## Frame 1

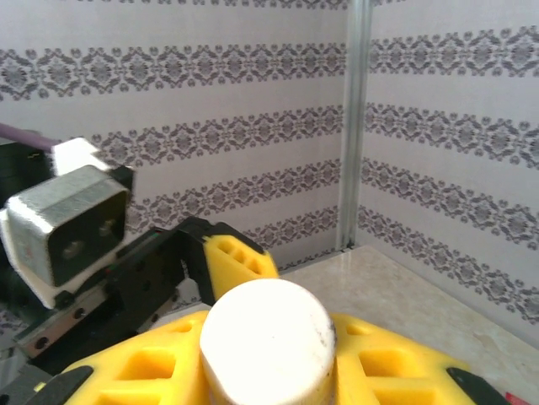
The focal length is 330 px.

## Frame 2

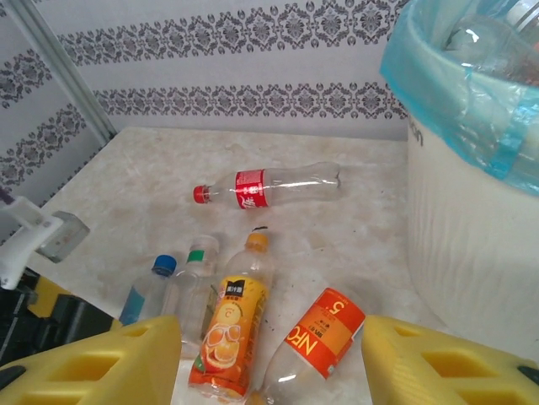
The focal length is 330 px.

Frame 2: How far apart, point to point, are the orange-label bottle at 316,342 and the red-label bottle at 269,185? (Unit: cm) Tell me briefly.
25.6cm or so.
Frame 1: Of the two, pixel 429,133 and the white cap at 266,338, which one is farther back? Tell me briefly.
Pixel 429,133.
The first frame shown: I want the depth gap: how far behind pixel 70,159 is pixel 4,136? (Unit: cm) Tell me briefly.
Depth difference is 3.5cm.
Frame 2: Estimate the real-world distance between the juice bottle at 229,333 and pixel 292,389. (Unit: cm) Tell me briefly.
Estimated: 8.5cm.
